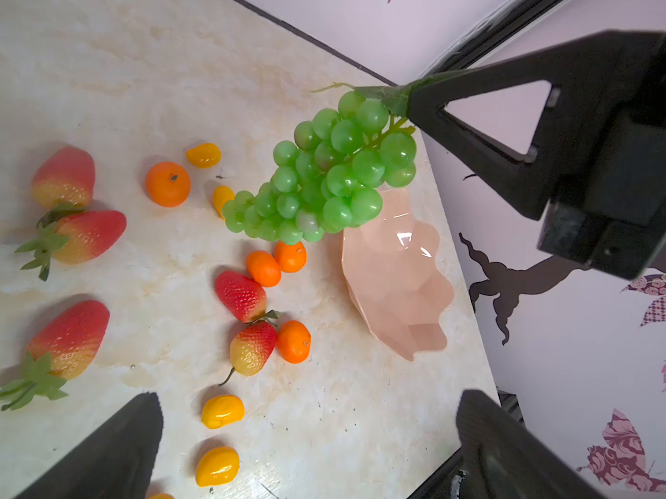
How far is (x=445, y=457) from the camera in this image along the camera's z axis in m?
0.53

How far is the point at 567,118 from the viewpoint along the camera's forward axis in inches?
4.78

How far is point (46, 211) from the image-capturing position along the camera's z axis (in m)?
0.24

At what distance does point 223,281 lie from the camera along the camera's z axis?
315 mm

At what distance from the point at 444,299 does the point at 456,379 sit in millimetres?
169

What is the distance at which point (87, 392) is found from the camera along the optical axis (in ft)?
0.76

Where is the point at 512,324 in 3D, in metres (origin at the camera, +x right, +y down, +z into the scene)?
(0.401, 0.157, 0.761)

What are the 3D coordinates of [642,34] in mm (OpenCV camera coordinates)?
(95, -63, 104)

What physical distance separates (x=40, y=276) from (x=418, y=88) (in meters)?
0.27

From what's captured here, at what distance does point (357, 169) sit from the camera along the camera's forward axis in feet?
0.58

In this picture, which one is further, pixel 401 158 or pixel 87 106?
pixel 87 106

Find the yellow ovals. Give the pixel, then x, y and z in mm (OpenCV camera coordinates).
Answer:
[222,409], at (-101, 135, 283)

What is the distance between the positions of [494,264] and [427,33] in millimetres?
522

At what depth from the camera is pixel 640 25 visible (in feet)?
1.99

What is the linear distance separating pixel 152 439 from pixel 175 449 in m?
0.22

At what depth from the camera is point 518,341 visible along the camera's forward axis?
755mm

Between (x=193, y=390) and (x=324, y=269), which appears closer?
(x=193, y=390)

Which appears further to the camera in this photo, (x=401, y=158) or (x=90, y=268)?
(x=90, y=268)
